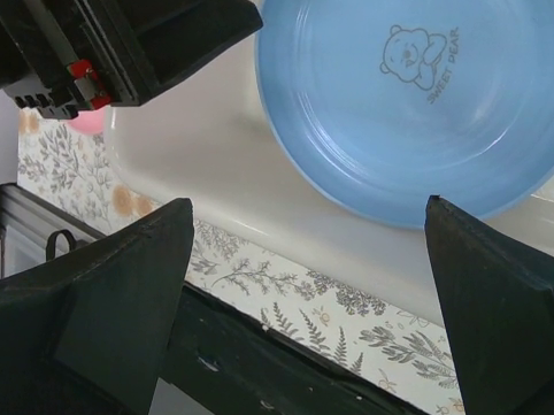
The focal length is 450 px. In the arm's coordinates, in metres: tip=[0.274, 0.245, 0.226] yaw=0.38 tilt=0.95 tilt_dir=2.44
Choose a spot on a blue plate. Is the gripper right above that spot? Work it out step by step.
Blue plate: pixel (433, 38)
Spot straight below the gripper: (442, 167)
Offset right in the image ≈ -0.005 m
Offset up in the image ≈ 0.076 m
Image right, in the arm's axes = (cos(yaw), sin(yaw)) = (cos(0.38), sin(0.38)) = (0.929, 0.371)
Image up, in the arm's axes = (-sin(yaw), cos(yaw)) = (-0.371, 0.929)
Move = offset right × image right + offset up × image up = -0.005 × (0.929, 0.371) + 0.076 × (-0.371, 0.929) = (-0.033, 0.069) m
New position = tip + move = (0.274, 0.245) + (-0.033, 0.069) = (0.241, 0.314) m
Distance to move = √((-0.033)² + 0.069²) = 0.076 m
Lined up (within 0.02 m)? 0.076 ≥ 0.02, so no
